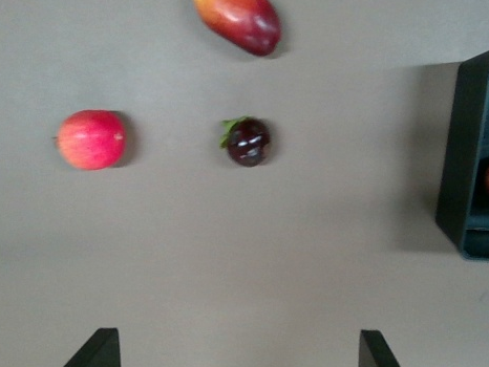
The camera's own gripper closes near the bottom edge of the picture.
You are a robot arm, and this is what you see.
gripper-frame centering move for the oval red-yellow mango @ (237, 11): left 2.1 centimetres / up 24.7 centimetres
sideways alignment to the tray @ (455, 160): right 24.9 centimetres
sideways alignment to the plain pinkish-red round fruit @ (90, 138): left 19.9 centimetres
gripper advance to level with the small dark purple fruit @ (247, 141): 34.1 centimetres
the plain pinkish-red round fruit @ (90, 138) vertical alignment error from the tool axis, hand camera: up 10.4 centimetres
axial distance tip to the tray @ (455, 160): 35.1 centimetres
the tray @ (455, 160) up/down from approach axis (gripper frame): up 7.7 centimetres
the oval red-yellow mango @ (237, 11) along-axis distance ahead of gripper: 31.7 centimetres
